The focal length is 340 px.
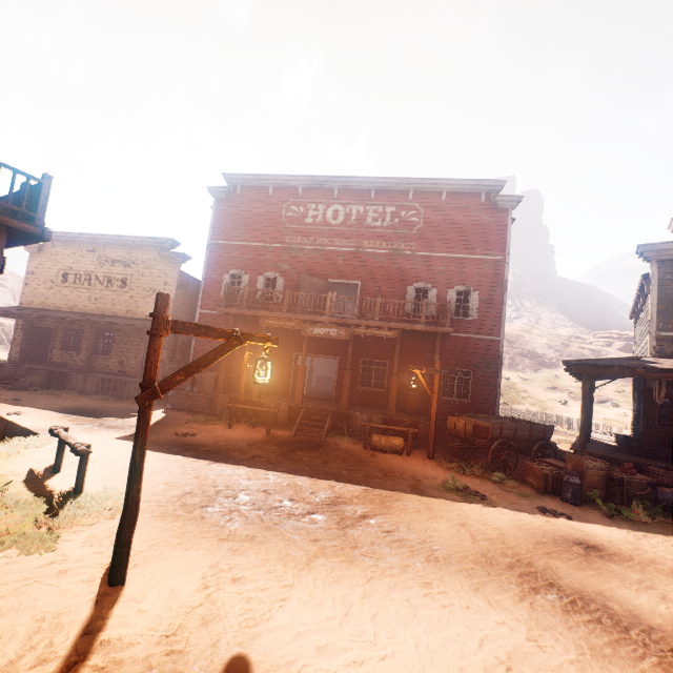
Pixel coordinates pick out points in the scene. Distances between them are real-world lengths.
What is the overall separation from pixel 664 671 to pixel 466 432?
7.09m

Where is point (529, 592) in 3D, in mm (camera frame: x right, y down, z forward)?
(2616, 3472, 4562)

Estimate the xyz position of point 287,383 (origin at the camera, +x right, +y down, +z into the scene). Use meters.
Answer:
(-2.55, 2.44, 17.53)

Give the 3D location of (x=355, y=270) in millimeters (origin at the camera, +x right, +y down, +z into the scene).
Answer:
(1021, -3448, 17656)

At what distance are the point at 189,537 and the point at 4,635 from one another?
7.05ft

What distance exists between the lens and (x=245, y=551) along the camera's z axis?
4.79 m

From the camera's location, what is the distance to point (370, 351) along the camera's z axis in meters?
17.1

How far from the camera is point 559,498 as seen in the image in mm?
8758

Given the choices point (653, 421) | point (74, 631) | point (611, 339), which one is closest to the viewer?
point (74, 631)

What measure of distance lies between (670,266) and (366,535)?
1351cm

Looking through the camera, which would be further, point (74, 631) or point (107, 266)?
point (107, 266)

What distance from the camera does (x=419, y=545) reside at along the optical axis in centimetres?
554

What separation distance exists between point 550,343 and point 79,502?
6035 cm

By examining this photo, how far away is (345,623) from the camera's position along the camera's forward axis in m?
3.65

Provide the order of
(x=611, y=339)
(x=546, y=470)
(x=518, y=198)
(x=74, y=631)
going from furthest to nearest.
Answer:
(x=611, y=339)
(x=518, y=198)
(x=546, y=470)
(x=74, y=631)

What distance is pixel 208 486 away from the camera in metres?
6.98

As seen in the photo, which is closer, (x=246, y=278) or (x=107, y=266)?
(x=246, y=278)

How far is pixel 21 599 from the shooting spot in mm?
3455

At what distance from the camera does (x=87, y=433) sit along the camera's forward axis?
9852 millimetres

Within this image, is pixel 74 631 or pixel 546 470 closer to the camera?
pixel 74 631

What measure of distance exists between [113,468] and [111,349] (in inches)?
560

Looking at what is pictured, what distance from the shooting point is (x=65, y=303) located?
65.2 ft

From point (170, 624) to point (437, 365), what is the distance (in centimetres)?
1007
